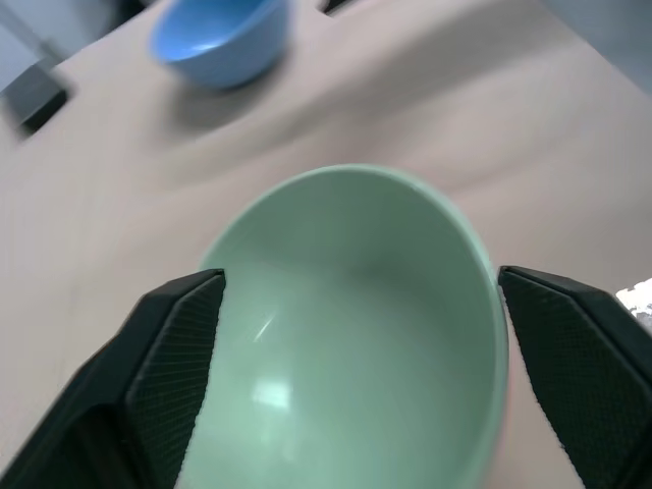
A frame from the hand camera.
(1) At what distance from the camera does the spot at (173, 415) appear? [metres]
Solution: around 0.068 m
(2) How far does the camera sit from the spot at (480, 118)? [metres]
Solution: around 0.236 m
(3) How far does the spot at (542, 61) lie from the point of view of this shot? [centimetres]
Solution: around 23.7 cm
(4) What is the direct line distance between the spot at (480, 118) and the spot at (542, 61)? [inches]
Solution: around 2.0 in
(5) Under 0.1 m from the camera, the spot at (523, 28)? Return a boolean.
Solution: false
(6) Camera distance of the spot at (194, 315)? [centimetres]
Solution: around 7.9 cm
